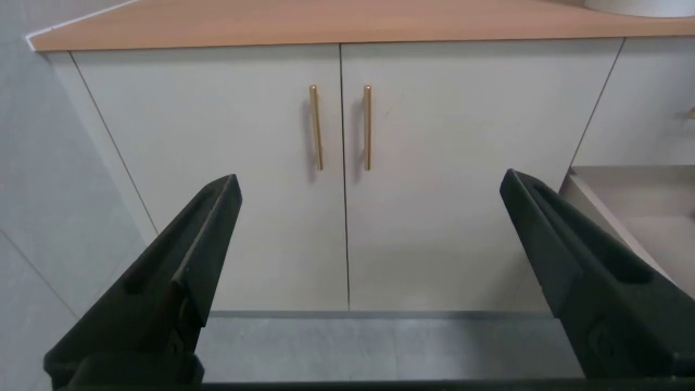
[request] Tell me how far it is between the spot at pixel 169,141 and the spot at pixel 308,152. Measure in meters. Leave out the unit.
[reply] 0.238
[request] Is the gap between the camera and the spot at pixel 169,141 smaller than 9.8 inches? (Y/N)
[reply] N
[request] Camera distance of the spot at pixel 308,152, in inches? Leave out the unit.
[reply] 24.1
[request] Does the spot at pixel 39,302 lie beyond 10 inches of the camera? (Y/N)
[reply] Y
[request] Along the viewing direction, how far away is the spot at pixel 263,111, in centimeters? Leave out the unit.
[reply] 56.4
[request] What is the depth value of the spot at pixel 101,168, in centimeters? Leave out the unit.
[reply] 62.9
